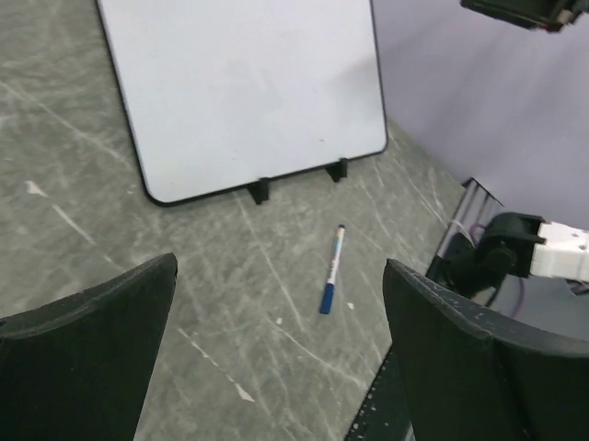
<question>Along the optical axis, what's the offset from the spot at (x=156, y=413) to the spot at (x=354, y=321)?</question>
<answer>Approximately 14.2 centimetres.</answer>
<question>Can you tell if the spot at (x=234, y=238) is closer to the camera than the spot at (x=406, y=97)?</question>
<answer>Yep.</answer>
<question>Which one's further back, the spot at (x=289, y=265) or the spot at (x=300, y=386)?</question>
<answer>The spot at (x=289, y=265).</answer>
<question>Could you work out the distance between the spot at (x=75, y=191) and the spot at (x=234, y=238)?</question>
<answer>Approximately 18.1 centimetres.</answer>
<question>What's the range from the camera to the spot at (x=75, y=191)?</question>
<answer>Approximately 38.5 centimetres.</answer>
